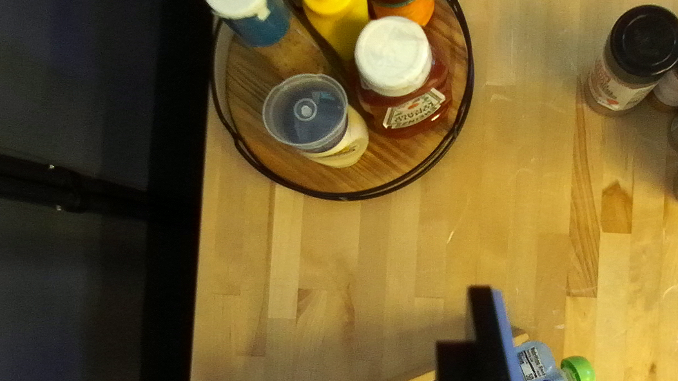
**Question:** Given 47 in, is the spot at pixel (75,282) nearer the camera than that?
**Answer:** Yes

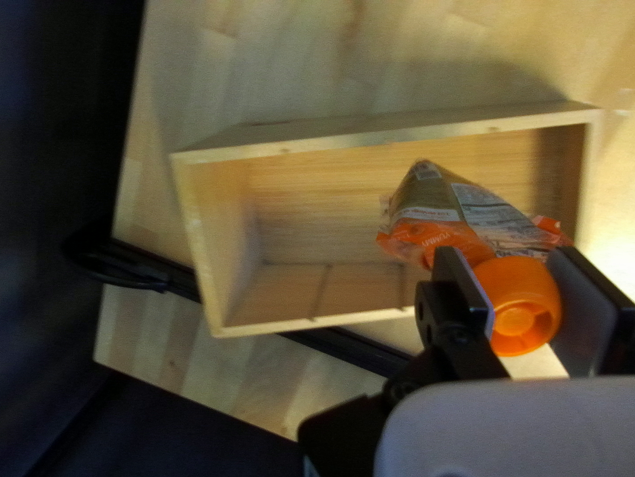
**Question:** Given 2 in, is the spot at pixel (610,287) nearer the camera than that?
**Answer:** No

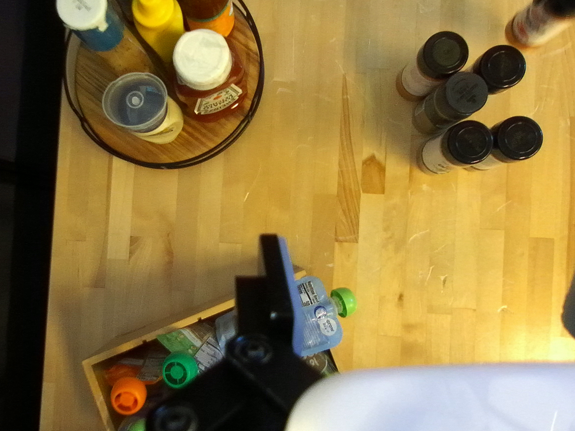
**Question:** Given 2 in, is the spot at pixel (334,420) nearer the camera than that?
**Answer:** No

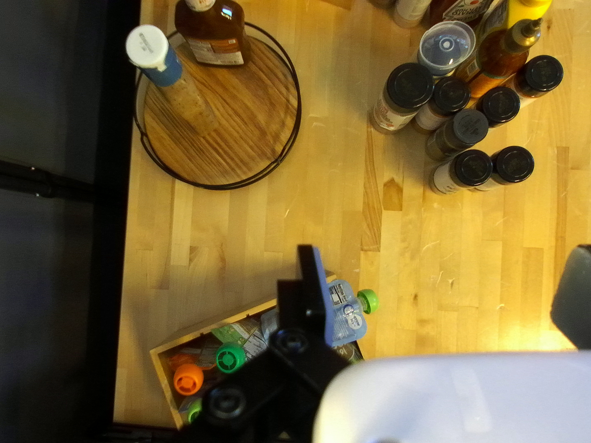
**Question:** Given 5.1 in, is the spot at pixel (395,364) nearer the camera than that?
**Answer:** Yes

